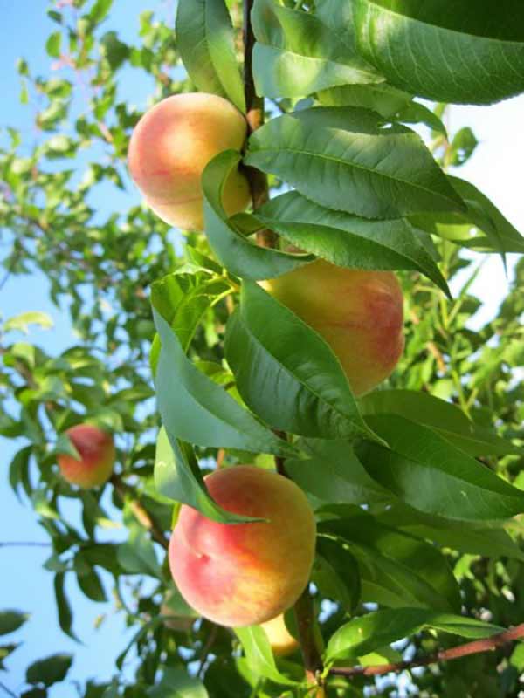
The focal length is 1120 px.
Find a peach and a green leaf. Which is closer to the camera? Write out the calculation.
Peach: at (244, 549), depth ≈ 53.9 cm
Green leaf: at (353, 162), depth ≈ 43.6 cm
Depths: 43.6 < 53.9
Answer: green leaf
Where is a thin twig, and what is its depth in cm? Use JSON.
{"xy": [270, 241], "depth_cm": 52.2}
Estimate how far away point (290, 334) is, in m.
0.430
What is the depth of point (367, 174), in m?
0.431
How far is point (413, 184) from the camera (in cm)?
42.2
